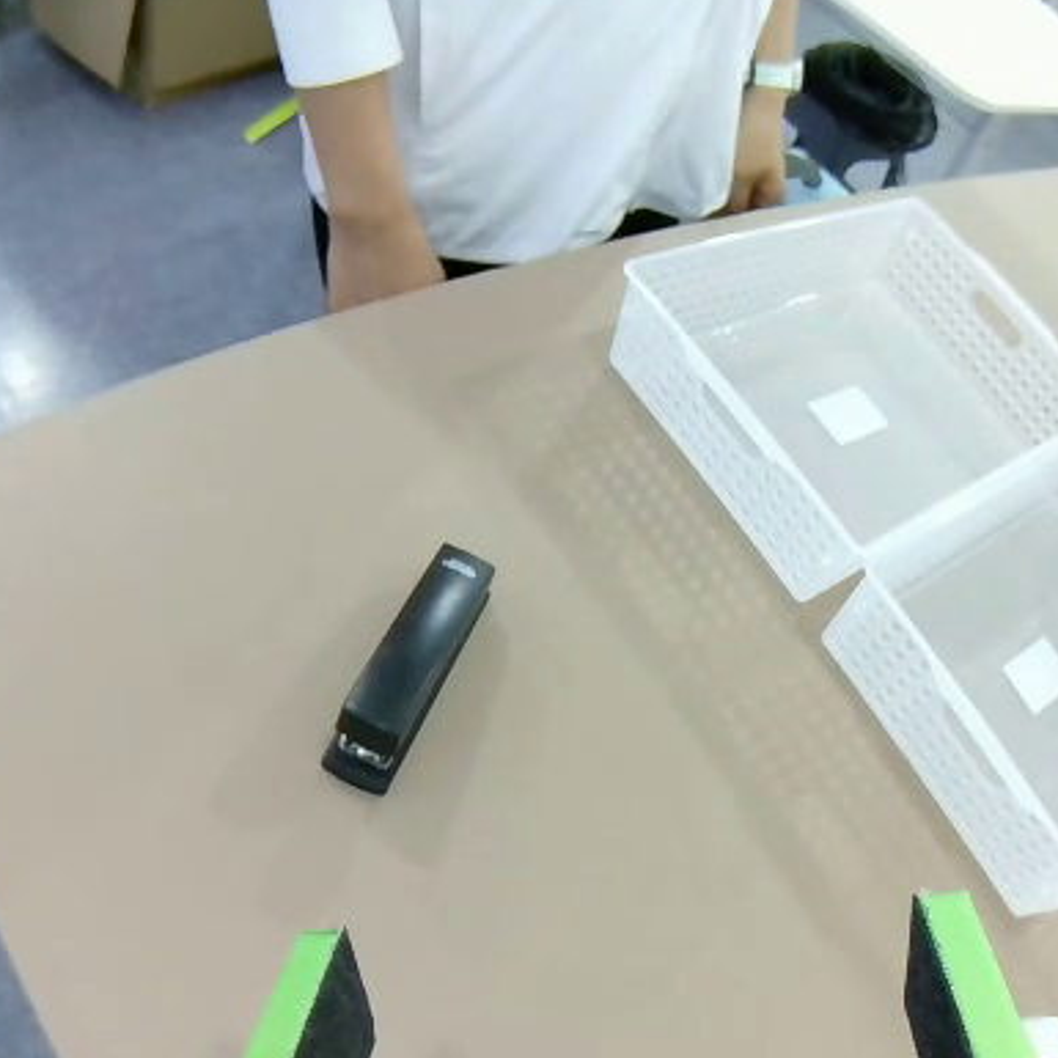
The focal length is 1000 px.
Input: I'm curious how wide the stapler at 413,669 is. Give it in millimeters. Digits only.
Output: 33
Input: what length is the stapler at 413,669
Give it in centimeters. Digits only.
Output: 12.0
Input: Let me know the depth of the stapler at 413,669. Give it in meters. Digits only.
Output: 0.420
